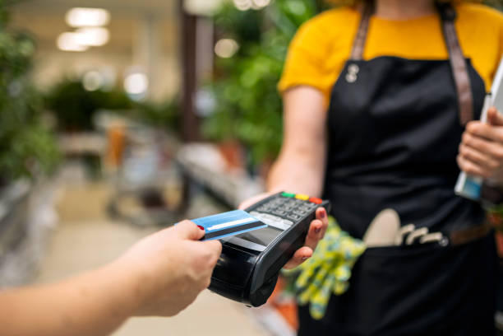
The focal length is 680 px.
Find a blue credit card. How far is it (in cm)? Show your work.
Location: (228, 224)
Edges: (193, 221), (265, 224)
Span in the image = √((265 − 193)² + (224 − 221)²) = 72 px
Actual span ≈ 7.9 cm
Distance = focal length × actual span ÷ span in the image = 680 × 7.9 ÷ 72 = 74.6 cm
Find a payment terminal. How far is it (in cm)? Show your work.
Location: (263, 248)
Edges: (225, 296), (305, 195)
Span in the image = √((305 − 225)² + (296 − 195)²) = 129 px
Actual span ≈ 14.4 cm
Distance = focal length × actual span ÷ span in the image = 680 × 14.4 ÷ 129 = 75.9 cm
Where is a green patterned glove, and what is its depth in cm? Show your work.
Location: (327, 269)
Edges: (309, 310), (347, 232)
Span in the image = √((347 − 309)² + (310 − 232)²) = 87 px
Actual span ≈ 13.5 cm
Distance = focal length × actual span ÷ span in the image = 680 × 13.5 ÷ 87 = 105.5 cm
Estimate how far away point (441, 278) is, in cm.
103.2
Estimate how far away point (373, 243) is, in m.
1.047
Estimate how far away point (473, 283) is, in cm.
105.4
